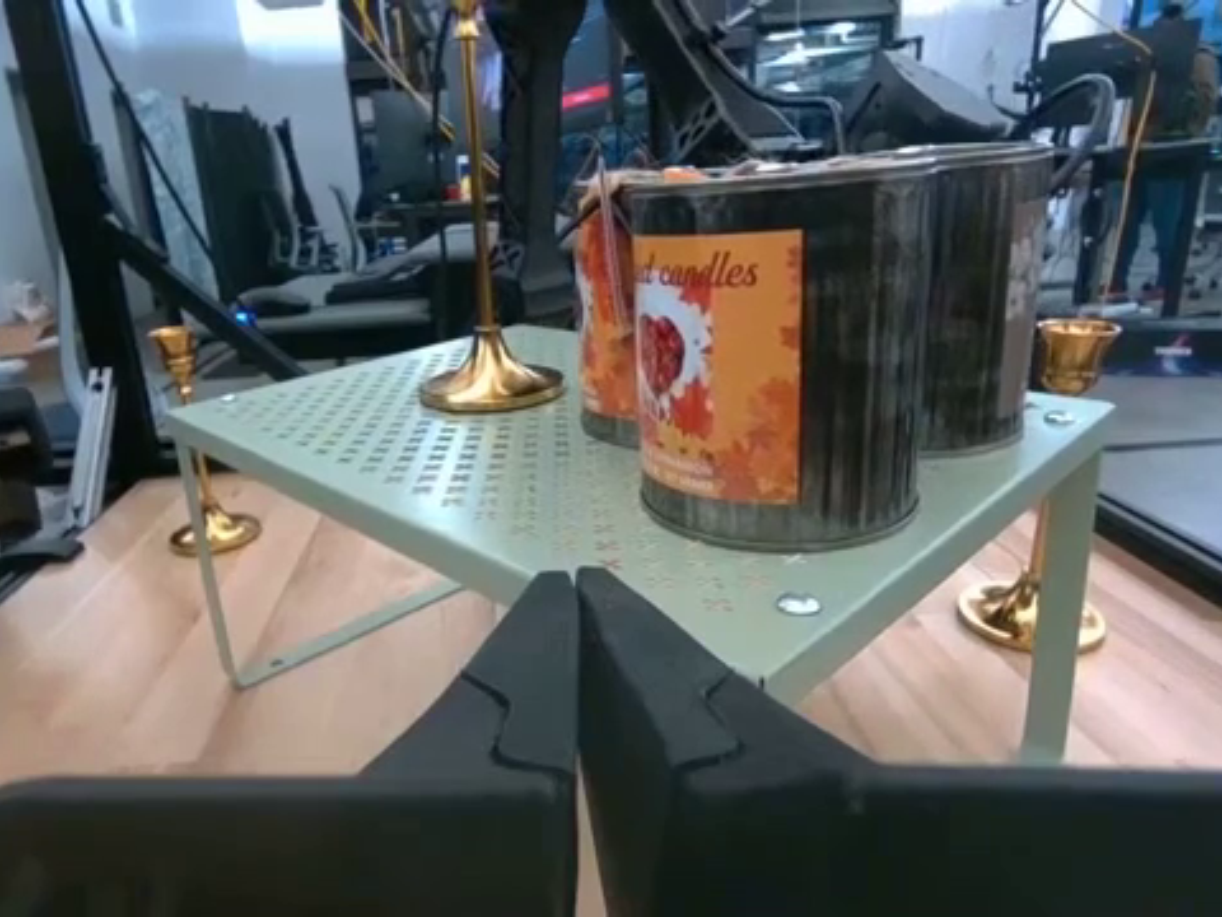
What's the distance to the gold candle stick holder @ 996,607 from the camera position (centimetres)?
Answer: 44.2 cm
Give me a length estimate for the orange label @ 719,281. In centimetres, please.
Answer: 5.7 cm
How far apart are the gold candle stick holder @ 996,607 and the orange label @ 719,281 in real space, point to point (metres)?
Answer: 0.369 m
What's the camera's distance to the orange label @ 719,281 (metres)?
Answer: 0.170 m
